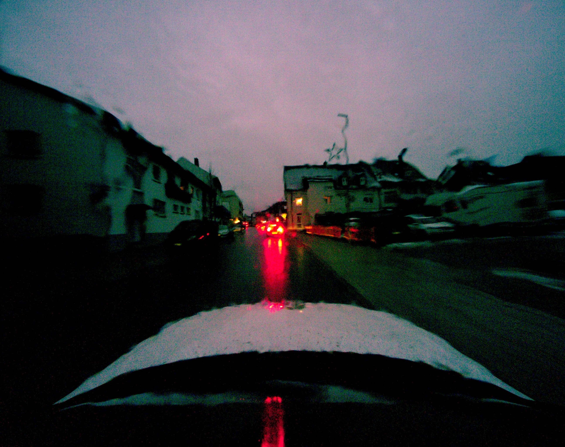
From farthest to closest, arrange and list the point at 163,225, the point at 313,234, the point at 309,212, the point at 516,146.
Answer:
the point at 309,212 > the point at 313,234 > the point at 163,225 > the point at 516,146

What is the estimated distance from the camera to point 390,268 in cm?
637

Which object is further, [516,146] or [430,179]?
[430,179]

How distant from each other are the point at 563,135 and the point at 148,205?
20.1 m

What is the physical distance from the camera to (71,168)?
36.8 feet

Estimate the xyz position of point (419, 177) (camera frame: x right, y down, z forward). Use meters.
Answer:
(23.89, -7.94, 37.98)

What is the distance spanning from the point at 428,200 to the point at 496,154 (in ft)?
39.0

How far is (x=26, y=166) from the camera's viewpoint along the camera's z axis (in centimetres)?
1096

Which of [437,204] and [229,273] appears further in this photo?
[437,204]

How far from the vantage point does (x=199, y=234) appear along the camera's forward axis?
13.1m

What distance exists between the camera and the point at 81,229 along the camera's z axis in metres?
10.8

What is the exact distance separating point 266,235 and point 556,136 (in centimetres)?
2034

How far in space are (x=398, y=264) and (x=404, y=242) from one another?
230 inches

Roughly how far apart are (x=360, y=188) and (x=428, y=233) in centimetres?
2367

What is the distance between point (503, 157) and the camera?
5.81 metres

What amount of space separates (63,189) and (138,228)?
4622mm

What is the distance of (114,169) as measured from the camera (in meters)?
12.5

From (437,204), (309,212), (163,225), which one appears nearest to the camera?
(437,204)

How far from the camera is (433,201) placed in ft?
52.7

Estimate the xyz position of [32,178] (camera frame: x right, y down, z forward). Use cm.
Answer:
(-1317, -223, 1096)

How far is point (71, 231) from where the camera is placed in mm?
11115

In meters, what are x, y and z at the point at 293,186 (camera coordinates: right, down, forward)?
(1.19, -5.98, 35.73)

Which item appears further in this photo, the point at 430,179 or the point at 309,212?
the point at 430,179
